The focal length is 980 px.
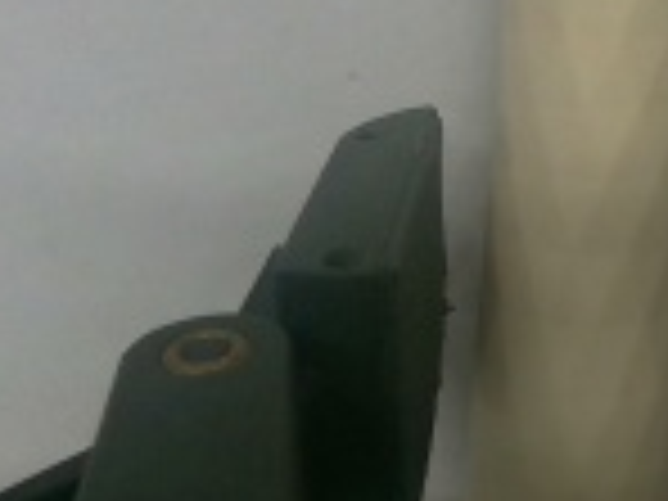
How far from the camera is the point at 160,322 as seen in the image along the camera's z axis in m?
0.120

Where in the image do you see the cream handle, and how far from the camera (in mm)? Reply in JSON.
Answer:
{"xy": [607, 173], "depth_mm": 83}

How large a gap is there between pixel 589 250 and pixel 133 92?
6.1cm

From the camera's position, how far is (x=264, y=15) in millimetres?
117

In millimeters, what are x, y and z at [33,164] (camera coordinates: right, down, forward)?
(-34, -10, 124)

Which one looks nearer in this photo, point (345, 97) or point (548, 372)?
point (548, 372)

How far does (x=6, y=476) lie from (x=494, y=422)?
0.061 meters

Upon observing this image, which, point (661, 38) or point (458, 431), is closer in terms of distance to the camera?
point (661, 38)

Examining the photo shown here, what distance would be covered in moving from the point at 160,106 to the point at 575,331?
5.8 cm

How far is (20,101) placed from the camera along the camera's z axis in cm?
12.4

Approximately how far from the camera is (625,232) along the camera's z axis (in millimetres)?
84

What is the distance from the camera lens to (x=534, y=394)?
3.52 inches

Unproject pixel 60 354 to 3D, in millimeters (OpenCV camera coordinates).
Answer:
(-30, 12, 123)

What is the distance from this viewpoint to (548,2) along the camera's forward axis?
85 mm

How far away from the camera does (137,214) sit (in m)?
0.121

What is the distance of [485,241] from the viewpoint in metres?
0.093

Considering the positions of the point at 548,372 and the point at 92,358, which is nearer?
the point at 548,372

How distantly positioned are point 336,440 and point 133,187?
0.185 feet
